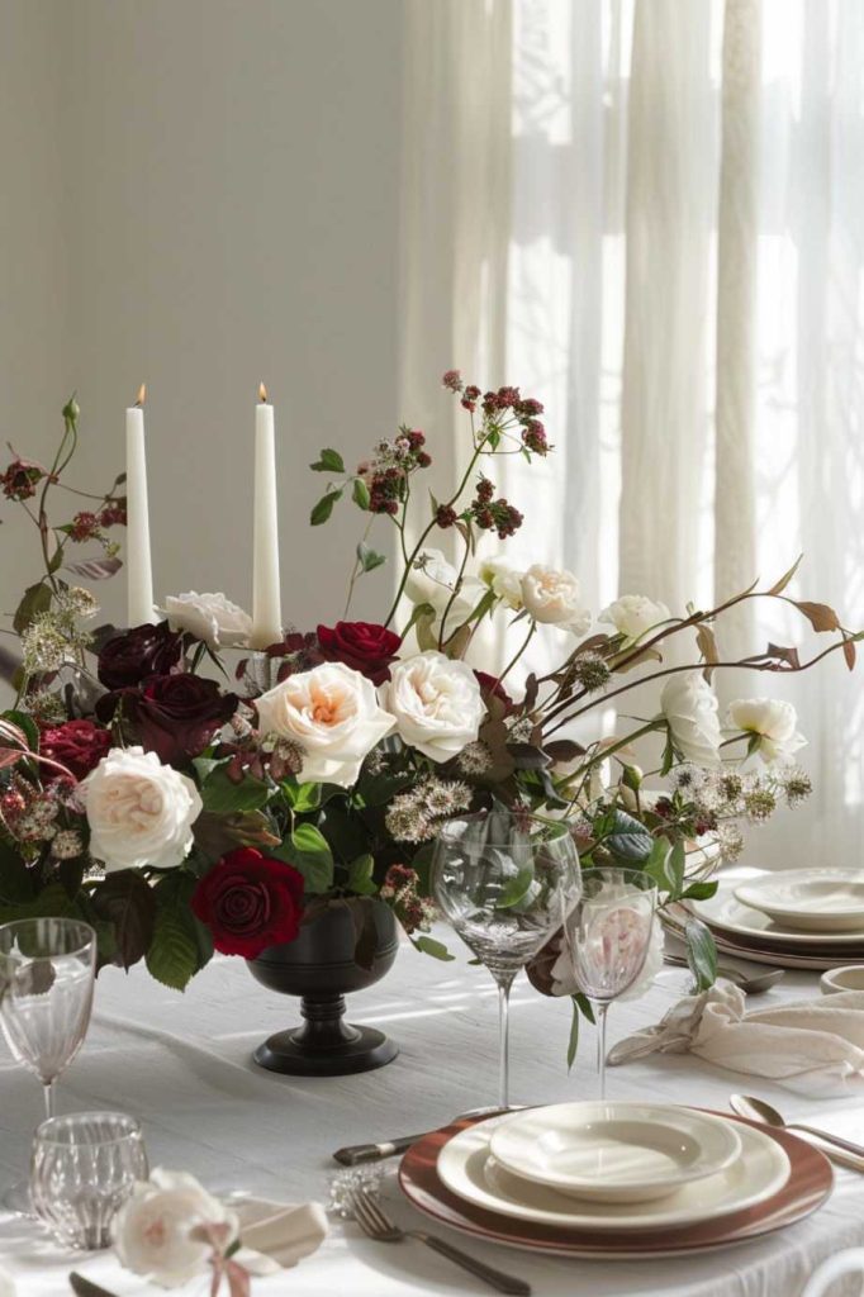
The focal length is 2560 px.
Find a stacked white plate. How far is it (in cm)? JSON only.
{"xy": [613, 1165], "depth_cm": 192.4}
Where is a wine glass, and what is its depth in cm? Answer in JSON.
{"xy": [504, 896], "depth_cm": 204.3}
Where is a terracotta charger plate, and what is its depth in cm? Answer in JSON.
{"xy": [617, 1241], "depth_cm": 182.8}
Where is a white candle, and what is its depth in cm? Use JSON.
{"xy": [265, 536], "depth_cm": 222.2}
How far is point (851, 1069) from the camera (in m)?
2.21
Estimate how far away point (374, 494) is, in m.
2.22
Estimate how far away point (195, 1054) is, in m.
2.32
